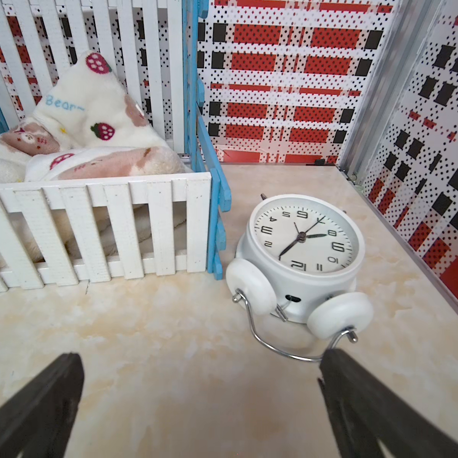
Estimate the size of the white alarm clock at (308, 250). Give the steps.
True size ~ 11.9 cm
Edges: (293, 321), (319, 199)
Size in pixels = sqrt((319 - 293)**2 + (321 - 199)**2) = 125 px
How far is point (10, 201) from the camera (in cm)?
19.1
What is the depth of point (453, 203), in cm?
32.0
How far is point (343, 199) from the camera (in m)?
0.38
